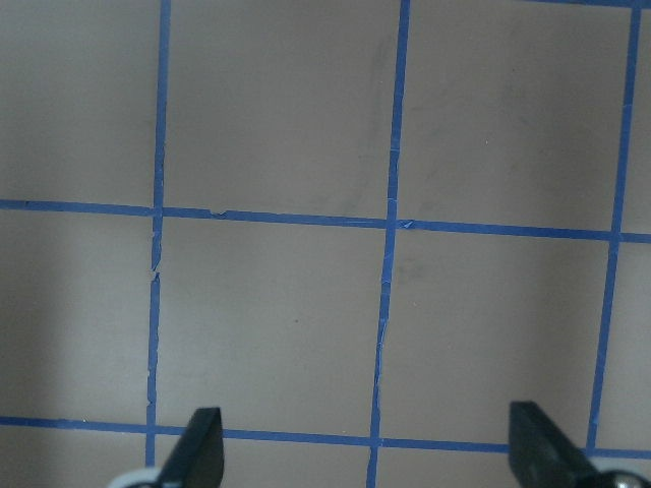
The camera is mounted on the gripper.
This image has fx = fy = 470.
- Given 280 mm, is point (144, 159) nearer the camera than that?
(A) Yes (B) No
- B
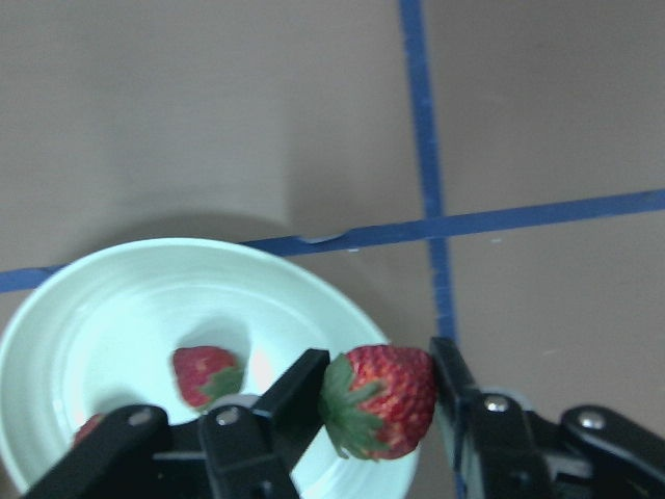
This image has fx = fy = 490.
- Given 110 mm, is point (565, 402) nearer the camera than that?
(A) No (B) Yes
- A
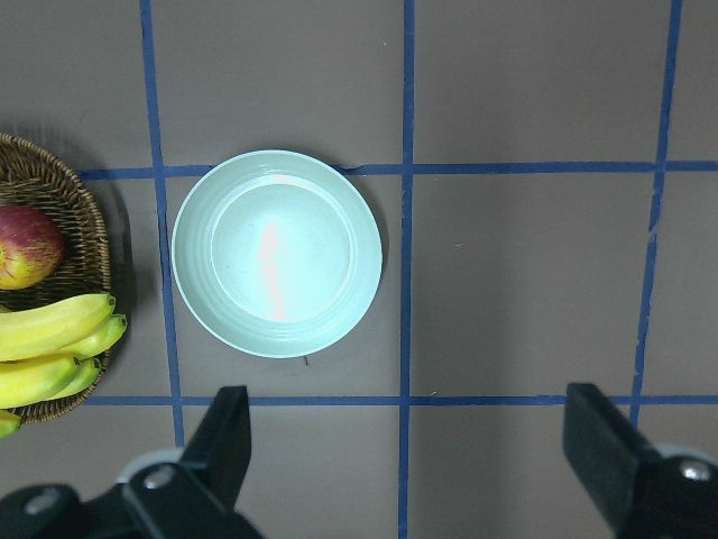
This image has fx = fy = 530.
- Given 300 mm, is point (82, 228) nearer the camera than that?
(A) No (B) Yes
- A
